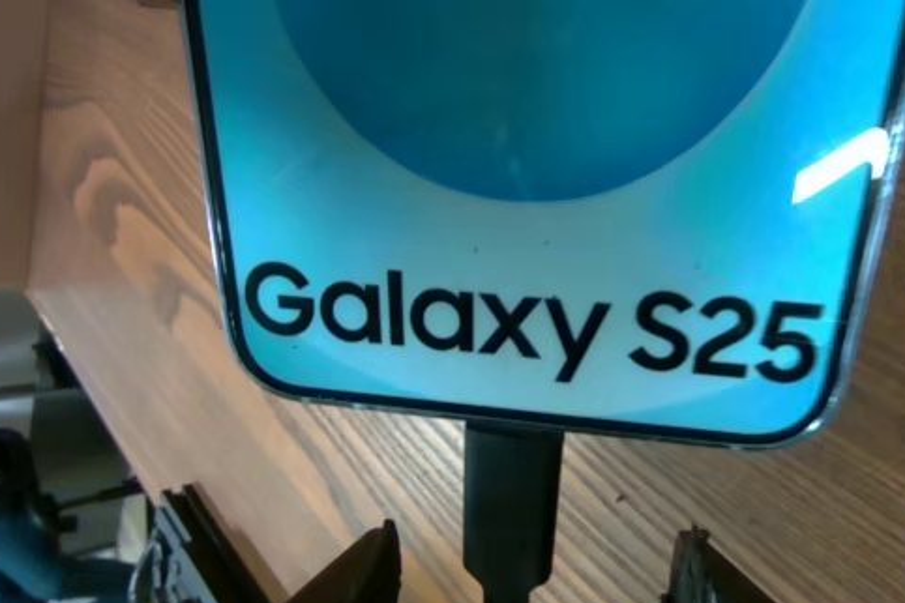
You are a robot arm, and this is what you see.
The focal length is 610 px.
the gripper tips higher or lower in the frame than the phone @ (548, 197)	Lower.
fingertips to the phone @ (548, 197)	0.059 m.
